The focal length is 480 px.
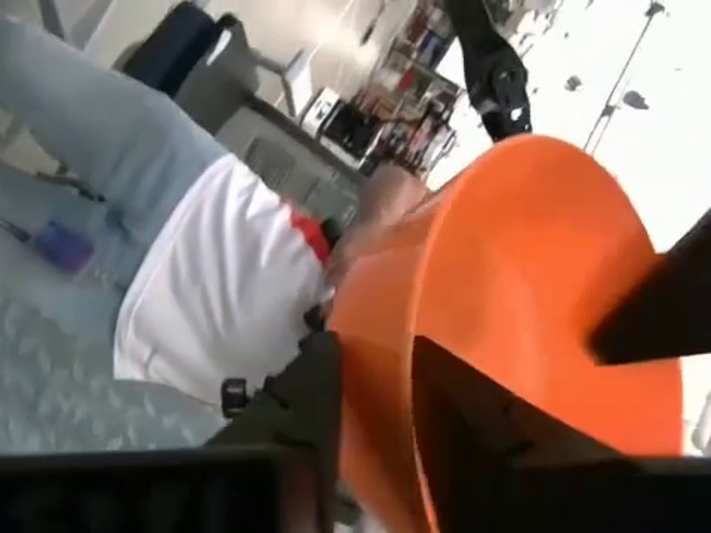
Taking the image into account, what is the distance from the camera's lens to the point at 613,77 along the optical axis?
4505 millimetres

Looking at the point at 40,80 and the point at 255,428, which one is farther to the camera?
the point at 40,80

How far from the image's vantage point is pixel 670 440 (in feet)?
0.502

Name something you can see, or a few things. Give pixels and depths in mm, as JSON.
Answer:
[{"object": "orange bowl", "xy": [526, 296], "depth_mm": 171}]

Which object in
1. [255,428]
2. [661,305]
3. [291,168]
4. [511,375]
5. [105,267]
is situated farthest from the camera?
[291,168]

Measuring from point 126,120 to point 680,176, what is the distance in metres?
4.133

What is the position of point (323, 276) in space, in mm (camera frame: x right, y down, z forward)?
(-50, 15, 738)

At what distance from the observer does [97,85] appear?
2.523ft

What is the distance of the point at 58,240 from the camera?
70.0cm

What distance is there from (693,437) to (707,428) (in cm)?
6.8

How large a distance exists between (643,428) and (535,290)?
0.055m

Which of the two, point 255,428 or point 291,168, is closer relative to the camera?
point 255,428

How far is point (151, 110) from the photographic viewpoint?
0.759m

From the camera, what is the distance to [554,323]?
171 millimetres

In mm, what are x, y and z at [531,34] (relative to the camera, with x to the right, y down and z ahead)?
(1643, -2179, 4562)

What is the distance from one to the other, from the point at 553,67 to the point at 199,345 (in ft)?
15.873

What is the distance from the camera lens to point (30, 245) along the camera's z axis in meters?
0.701

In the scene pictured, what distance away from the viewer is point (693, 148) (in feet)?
12.121
